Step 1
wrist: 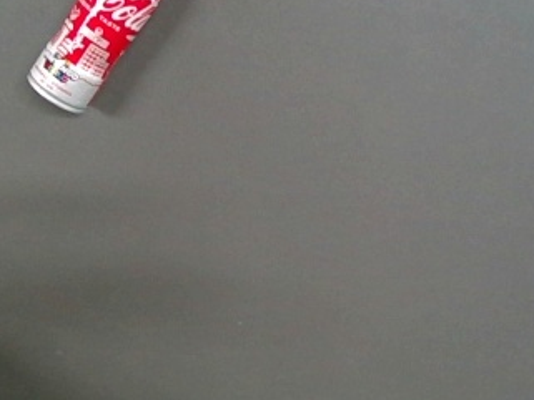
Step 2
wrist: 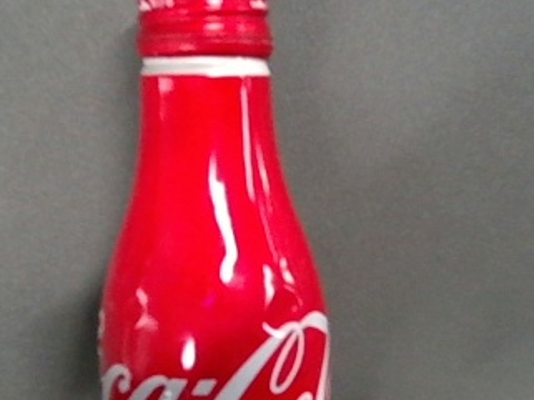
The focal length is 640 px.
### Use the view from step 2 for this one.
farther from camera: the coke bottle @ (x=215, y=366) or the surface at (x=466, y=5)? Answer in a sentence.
The surface at (x=466, y=5) is farther.

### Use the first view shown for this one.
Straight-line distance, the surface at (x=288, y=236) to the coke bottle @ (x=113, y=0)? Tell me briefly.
0.251 metres

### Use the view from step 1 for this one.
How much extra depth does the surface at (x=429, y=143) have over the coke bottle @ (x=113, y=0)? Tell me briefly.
Around 0.089 metres deeper.

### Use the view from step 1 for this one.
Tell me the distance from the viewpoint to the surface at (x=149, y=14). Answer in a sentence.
The camera is 0.499 metres from the surface at (x=149, y=14).

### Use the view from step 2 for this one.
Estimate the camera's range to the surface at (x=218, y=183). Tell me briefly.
0.124 metres.

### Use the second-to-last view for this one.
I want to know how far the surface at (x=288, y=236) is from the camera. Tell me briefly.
0.588 metres from the camera.

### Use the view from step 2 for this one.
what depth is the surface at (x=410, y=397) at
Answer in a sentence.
It's 0.187 metres away.

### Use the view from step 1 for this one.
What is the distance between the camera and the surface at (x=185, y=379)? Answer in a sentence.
I'd say 0.629 metres.

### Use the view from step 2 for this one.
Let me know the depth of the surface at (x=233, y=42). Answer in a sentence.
The surface at (x=233, y=42) sits about 0.125 metres away.

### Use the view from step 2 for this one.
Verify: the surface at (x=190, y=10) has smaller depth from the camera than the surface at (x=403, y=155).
Yep.

